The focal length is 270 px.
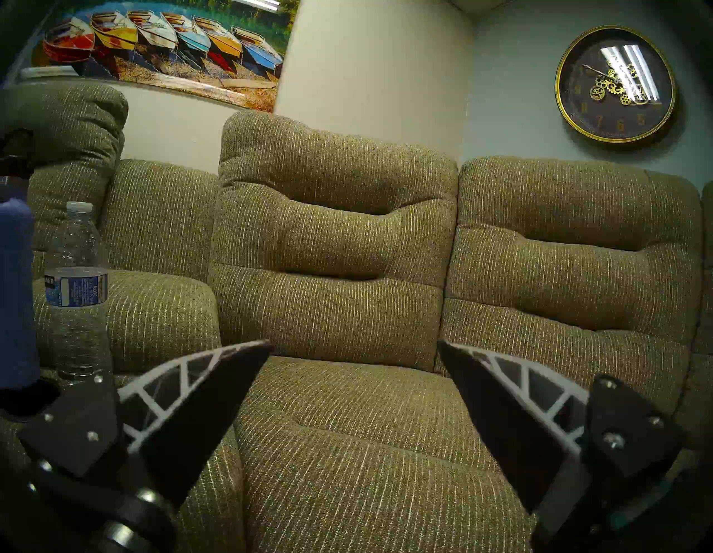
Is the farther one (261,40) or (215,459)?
(261,40)

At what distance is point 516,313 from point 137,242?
955 mm

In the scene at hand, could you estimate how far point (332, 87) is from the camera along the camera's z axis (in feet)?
3.898

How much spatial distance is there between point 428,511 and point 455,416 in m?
0.211

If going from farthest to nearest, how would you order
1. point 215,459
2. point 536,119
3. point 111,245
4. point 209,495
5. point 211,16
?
point 536,119 → point 211,16 → point 111,245 → point 215,459 → point 209,495

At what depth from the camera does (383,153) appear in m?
0.769

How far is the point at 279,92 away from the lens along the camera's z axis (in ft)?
3.533

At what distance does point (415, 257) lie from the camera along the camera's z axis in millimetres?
707

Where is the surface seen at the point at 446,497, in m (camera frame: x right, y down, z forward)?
(0.101, 0.242, 0.253)

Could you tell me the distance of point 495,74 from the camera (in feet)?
4.563

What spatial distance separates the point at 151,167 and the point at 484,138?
162.1 cm

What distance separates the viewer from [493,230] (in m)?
0.710

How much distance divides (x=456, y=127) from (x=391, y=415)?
1.705 m

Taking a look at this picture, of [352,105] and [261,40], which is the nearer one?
[261,40]

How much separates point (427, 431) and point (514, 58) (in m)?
1.879

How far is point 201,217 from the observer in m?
0.727

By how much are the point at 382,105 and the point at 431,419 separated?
1423 mm

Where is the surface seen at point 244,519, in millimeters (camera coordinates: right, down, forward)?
(-101, 232, 209)

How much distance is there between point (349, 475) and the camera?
27.4cm

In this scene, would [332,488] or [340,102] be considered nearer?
[332,488]

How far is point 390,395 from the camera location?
463 millimetres

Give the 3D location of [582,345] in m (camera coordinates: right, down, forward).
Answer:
(0.500, 0.162, 0.516)

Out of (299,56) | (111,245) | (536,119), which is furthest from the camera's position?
(536,119)
